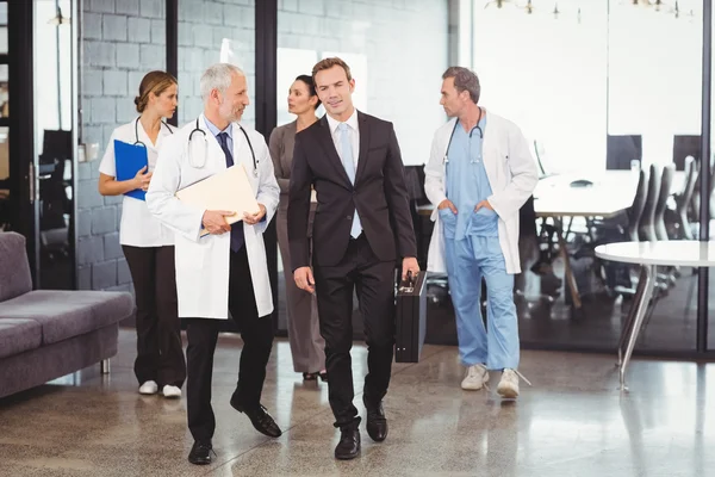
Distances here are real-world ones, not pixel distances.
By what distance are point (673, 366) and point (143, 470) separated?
10.8ft

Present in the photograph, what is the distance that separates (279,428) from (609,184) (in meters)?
2.79

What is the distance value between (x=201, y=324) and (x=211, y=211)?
0.44 meters

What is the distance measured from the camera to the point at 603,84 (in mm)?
7008

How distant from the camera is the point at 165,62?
7.81 meters

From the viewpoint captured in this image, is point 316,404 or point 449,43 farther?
point 449,43

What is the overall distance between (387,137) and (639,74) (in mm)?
2607

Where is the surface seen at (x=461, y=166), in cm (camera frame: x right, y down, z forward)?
(50, -35, 594)

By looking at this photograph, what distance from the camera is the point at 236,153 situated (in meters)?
4.82

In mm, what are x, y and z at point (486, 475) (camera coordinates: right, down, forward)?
(485, 887, 4613)

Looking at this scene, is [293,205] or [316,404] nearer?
[293,205]

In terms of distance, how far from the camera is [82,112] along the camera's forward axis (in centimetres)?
802

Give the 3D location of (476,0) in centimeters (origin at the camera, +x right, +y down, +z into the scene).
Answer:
(69, -139, 719)

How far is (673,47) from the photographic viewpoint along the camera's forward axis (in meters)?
6.91

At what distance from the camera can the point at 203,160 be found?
475 centimetres

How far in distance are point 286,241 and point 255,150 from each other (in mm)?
1400

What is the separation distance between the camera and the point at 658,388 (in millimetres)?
6172

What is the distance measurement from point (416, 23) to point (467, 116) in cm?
150

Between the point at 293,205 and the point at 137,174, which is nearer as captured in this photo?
the point at 293,205

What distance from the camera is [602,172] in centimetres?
706

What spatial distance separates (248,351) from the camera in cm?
498

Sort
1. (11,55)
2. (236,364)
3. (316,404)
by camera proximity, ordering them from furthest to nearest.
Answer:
(11,55) → (236,364) → (316,404)

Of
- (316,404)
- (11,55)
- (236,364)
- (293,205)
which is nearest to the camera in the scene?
(293,205)
